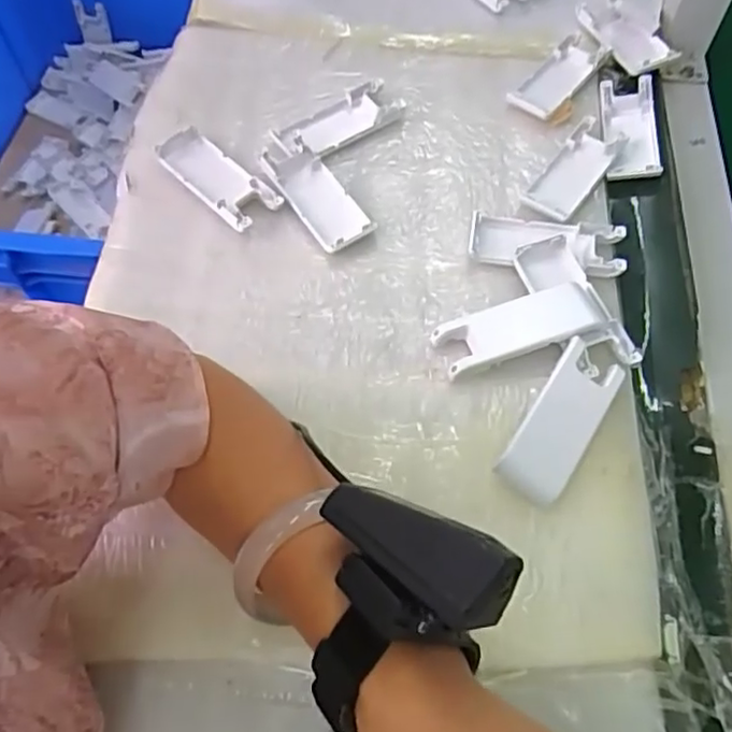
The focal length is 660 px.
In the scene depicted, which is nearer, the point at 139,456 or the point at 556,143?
the point at 139,456

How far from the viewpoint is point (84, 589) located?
1.125ft

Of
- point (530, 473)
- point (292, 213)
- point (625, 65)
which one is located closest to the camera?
point (530, 473)

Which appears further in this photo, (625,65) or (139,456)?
(625,65)

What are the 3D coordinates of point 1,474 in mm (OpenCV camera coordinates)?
(-118, 35, 216)

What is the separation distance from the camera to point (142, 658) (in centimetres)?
33.4

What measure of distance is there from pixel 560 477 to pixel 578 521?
27 millimetres

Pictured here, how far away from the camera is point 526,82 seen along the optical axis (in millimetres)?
541

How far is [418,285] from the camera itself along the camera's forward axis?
44.5 centimetres

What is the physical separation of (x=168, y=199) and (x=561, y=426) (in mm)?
323

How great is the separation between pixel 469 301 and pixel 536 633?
0.207 meters

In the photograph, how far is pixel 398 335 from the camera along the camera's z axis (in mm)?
427

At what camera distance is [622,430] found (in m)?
0.384

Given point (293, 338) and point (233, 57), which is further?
point (233, 57)

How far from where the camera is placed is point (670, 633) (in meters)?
0.339

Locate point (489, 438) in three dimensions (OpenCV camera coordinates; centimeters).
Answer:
(7.3, 4.3, 38.6)

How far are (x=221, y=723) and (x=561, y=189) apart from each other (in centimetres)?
40.8

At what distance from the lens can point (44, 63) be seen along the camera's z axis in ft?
2.920

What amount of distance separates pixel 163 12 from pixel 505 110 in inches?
22.33

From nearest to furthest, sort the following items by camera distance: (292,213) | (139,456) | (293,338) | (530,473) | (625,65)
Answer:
(139,456) < (530,473) < (293,338) < (292,213) < (625,65)

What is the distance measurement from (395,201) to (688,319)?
0.716 feet

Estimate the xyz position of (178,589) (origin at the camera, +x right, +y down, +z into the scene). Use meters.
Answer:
(-0.098, 0.118, 0.346)

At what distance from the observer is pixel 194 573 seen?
349 mm
